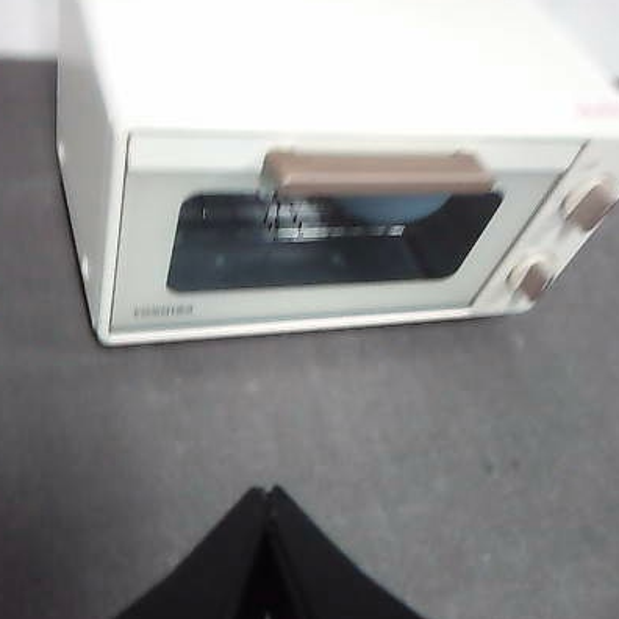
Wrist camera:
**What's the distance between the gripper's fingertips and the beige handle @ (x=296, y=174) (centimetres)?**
27.4 centimetres

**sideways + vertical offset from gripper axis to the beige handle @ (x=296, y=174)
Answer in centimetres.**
1.5 centimetres right, 3.6 centimetres up

